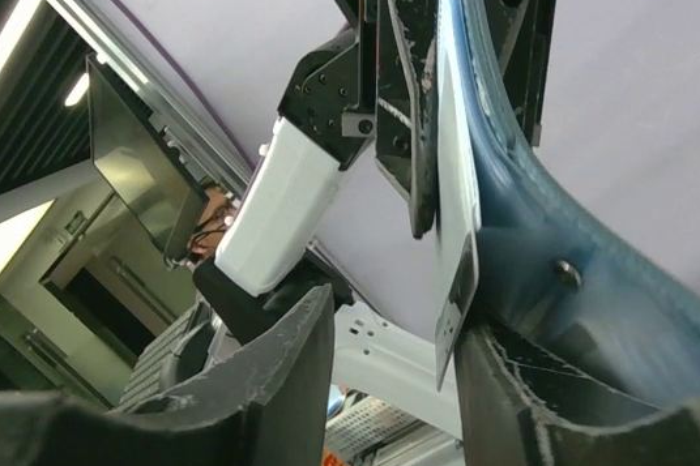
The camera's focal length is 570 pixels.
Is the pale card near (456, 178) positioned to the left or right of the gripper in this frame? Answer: right
